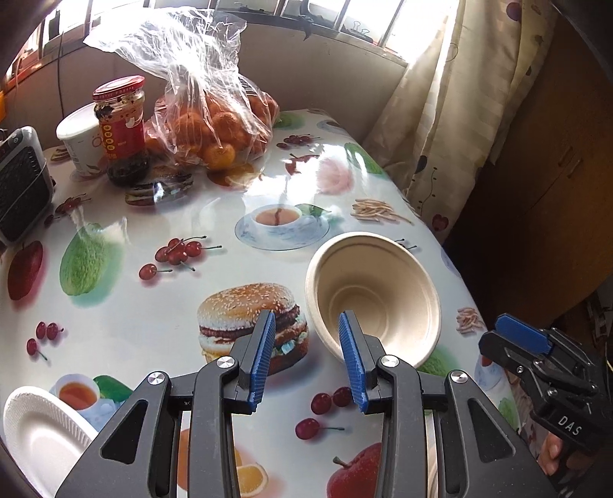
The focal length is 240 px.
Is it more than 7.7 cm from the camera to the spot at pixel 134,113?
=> Yes
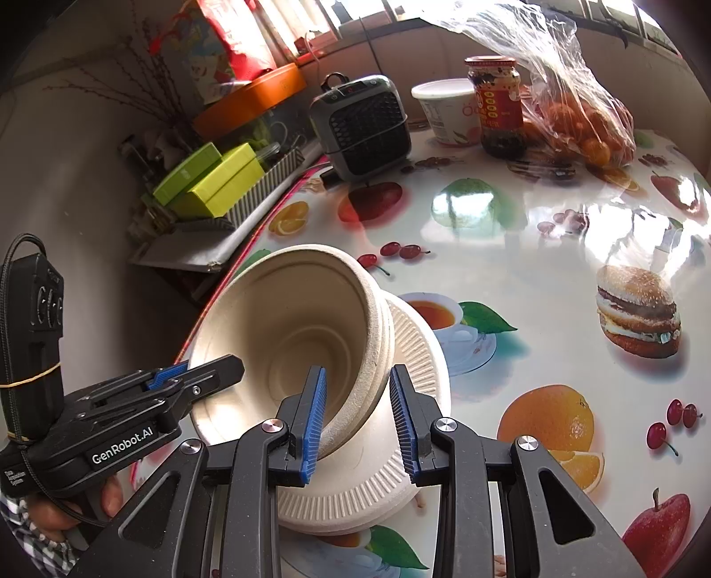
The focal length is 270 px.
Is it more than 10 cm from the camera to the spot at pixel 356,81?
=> Yes
